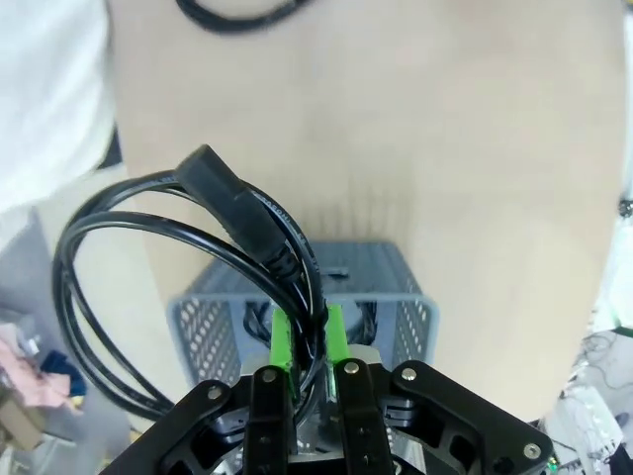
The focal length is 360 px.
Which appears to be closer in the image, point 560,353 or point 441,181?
point 441,181

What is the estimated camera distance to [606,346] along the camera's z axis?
1.540 metres

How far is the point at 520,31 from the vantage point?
27.8 centimetres

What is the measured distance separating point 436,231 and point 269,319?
220 mm

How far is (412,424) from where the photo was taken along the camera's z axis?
0.099 meters

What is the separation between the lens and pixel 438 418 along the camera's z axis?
0.294 ft

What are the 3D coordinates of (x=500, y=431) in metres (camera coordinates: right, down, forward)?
(0.047, 0.049, 0.075)

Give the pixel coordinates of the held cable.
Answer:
(129,222)

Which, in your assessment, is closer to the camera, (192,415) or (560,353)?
(192,415)

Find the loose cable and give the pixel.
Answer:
(234, 24)

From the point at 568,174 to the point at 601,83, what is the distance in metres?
0.121

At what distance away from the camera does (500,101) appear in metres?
0.312

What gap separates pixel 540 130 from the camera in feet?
1.046

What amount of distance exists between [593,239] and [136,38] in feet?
1.922

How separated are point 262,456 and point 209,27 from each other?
0.345 meters

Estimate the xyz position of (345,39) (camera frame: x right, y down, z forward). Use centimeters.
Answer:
(2.6, -19.1, 29.9)

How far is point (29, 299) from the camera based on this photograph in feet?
5.281

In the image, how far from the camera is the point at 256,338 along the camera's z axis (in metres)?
0.430

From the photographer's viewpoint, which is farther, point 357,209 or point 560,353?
point 560,353
